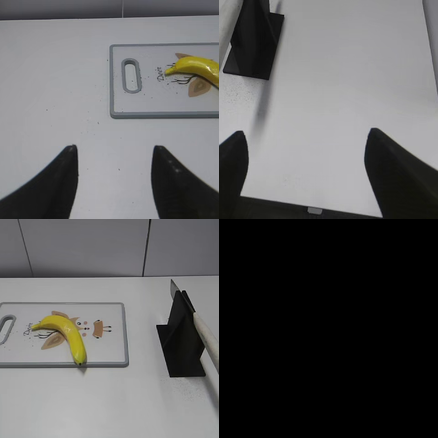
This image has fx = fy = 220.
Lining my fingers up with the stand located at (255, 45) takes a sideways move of 0.082 m to the left.
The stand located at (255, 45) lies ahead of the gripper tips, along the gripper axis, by 0.275 m.
